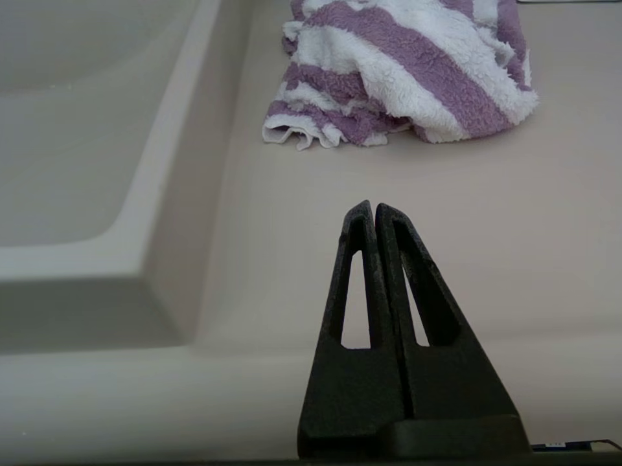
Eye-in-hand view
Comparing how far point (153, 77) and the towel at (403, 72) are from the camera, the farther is point (153, 77).
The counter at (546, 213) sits 9.2 inches from the camera.
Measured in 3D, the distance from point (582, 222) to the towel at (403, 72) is 5.3 inches.
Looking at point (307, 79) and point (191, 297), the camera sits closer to point (191, 297).
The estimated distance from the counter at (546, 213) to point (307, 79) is 6.8 inches.
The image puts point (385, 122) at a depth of 10.7 inches.
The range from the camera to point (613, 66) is 12.7 inches.
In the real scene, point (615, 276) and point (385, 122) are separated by 6.4 inches, point to point.
